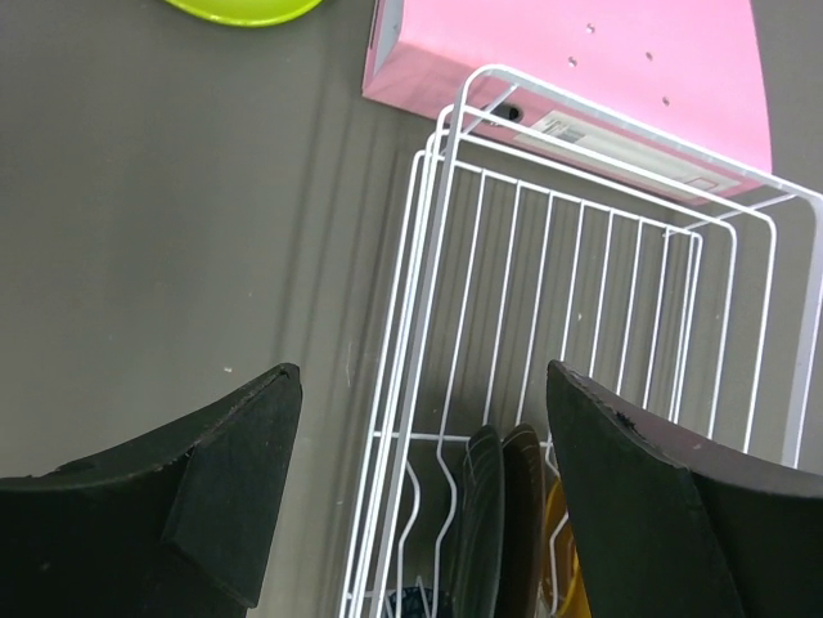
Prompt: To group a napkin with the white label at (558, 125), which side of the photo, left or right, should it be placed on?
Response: right

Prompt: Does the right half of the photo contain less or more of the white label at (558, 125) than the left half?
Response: more

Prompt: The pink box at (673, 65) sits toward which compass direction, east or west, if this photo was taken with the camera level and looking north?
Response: east

